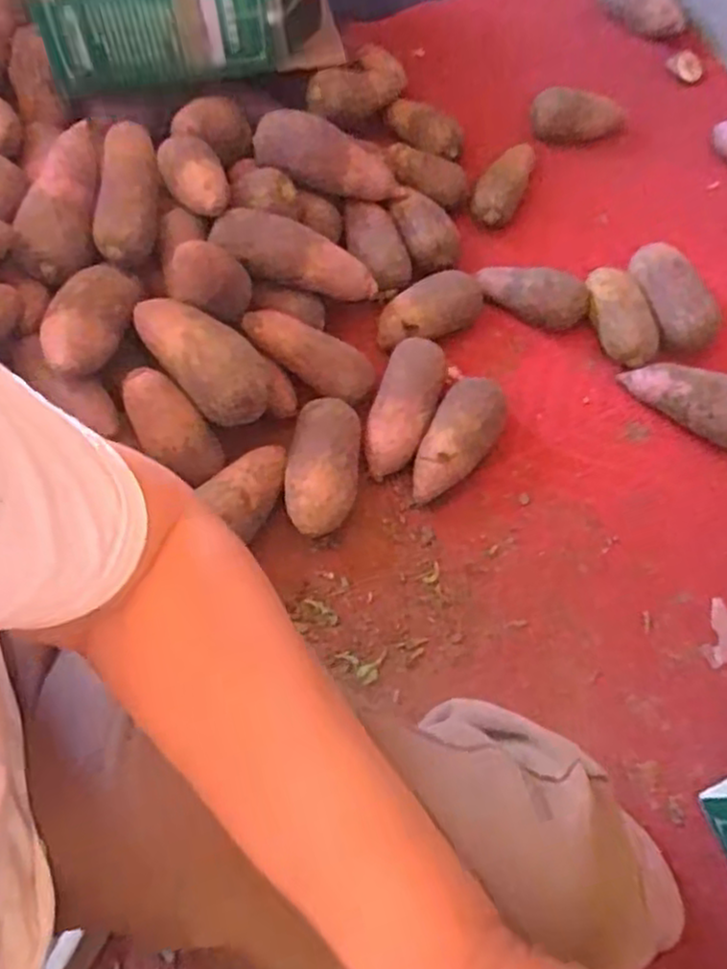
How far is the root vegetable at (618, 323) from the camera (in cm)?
91.0
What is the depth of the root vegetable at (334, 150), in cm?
93.6
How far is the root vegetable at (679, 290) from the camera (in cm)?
91.7
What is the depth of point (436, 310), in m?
0.88
